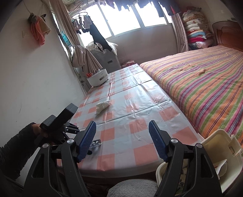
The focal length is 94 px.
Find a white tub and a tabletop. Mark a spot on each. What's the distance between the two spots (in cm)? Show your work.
White tub: at (97, 79), depth ≈ 83.9 cm
Tabletop: at (136, 106), depth ≈ 39.3 cm
Difference in the image plane ≈ 35.9 cm
Depth difference = 83.9 - 39.3 = 44.6 cm
Straight-line distance = √(difference in the image plane² + depth difference²) = √(35.9² + 44.6²) = 57.3 cm
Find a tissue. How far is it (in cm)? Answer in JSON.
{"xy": [103, 106], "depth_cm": 45.6}
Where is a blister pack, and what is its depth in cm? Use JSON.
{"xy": [96, 142], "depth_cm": 28.6}
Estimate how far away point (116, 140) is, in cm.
27.3
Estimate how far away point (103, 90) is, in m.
0.72
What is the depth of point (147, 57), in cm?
206.6
